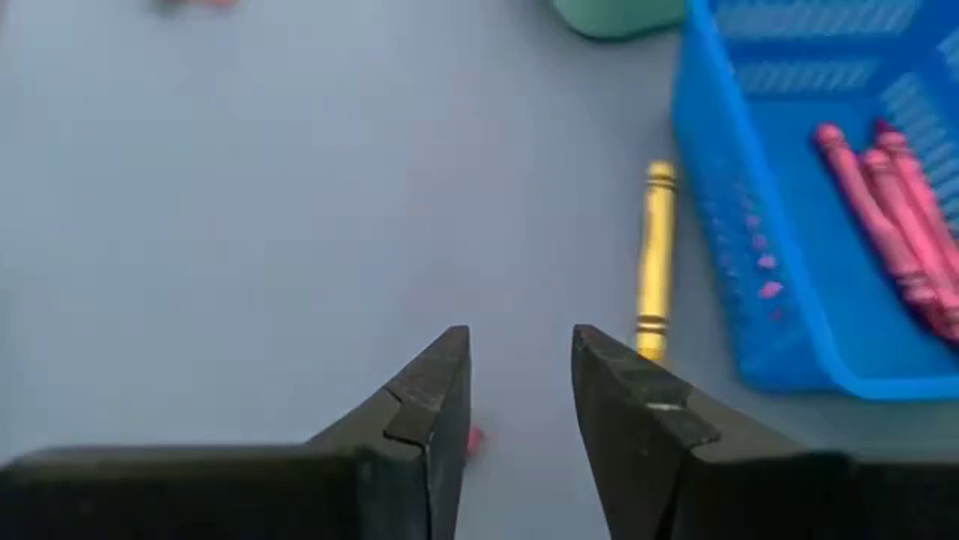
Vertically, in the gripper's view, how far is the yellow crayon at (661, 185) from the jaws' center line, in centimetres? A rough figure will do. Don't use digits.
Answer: Up: two centimetres.
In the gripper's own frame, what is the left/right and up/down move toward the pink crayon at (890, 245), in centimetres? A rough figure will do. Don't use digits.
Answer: Right: fourteen centimetres / up: zero centimetres.
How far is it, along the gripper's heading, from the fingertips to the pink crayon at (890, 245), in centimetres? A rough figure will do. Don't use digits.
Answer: Seven centimetres.
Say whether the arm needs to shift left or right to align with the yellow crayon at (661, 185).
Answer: Right.
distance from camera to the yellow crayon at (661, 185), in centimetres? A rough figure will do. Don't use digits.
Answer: Nineteen centimetres.
